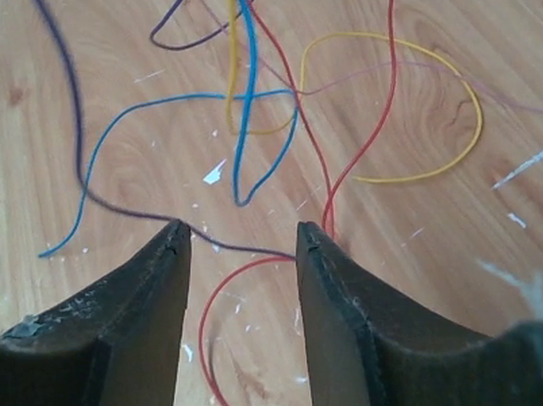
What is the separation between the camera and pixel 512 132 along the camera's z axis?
0.275m

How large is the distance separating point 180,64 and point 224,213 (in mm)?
116

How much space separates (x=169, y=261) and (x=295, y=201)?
0.180 meters

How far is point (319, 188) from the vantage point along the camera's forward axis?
0.942ft

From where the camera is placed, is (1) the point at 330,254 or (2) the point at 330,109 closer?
(1) the point at 330,254

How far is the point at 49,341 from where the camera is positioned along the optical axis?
6.5cm

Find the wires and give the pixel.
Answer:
(251, 60)

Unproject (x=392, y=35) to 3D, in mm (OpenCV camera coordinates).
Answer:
(73, -102, 315)

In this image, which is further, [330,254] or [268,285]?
[268,285]

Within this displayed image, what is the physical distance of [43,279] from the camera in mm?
302

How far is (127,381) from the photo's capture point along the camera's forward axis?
0.067m

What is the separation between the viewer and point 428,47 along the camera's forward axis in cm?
30.7

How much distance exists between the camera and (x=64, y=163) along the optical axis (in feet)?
1.091

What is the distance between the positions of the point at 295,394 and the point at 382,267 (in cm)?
7.3

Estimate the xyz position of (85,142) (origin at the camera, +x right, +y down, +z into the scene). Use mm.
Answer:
(-121, -40, 336)

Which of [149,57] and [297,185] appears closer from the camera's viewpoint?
[297,185]

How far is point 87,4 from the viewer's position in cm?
38.9

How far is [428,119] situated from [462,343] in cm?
23.6
